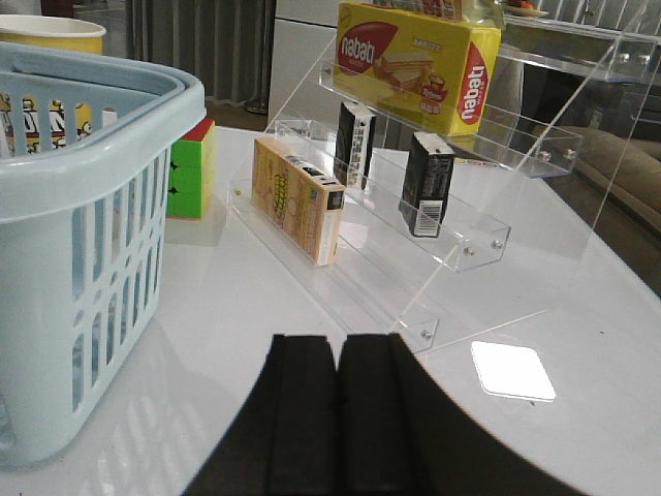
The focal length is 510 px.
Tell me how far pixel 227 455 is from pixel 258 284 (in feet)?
1.294

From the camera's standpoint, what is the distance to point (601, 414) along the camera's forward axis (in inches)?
14.82

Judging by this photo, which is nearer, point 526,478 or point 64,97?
point 526,478

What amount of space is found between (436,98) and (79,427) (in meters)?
0.368

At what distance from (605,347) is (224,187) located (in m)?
0.456

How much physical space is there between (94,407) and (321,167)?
30.3 centimetres

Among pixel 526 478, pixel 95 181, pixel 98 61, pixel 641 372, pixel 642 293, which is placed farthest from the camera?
pixel 642 293

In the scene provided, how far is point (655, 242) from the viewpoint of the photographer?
105.5 cm

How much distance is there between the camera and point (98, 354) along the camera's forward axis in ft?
0.981

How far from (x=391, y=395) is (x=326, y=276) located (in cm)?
40.2

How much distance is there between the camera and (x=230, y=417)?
32.9 cm

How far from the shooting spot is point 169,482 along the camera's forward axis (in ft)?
0.937

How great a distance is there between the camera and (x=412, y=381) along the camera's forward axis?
0.094 metres

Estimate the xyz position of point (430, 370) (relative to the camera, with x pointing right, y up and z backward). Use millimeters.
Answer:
(80, -104, -394)

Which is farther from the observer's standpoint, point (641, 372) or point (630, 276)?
point (630, 276)

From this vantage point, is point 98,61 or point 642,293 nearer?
point 98,61

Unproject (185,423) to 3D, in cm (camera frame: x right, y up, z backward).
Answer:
(-8.9, -11.7, -32.1)

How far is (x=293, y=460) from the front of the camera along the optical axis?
0.078 m

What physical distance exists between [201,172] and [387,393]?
1.561 ft

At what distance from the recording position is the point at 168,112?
267mm

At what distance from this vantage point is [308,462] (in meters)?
0.078

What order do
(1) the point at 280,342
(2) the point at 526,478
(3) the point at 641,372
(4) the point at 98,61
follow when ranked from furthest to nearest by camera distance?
(3) the point at 641,372 > (4) the point at 98,61 > (1) the point at 280,342 > (2) the point at 526,478

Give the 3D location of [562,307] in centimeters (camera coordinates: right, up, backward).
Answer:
(23.1, -7.0, -50.4)
